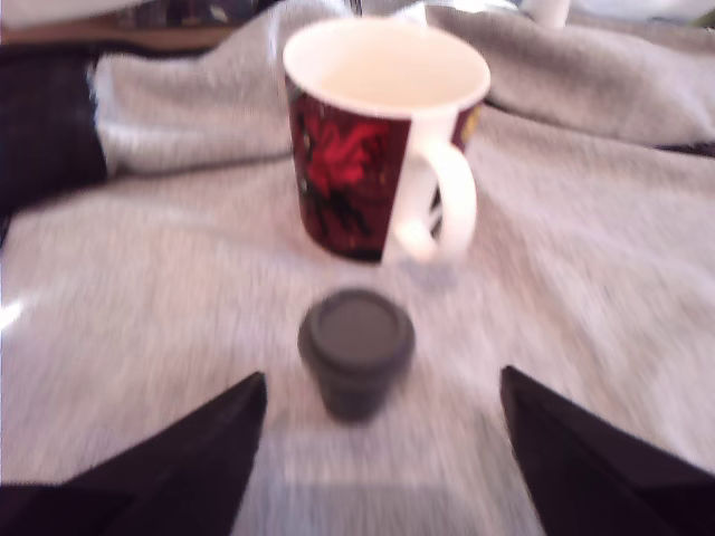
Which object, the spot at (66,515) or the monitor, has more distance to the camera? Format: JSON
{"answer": null}
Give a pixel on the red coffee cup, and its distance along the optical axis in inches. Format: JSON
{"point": [387, 134], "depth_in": 6}
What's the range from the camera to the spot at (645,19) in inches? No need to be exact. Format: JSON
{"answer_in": 12}
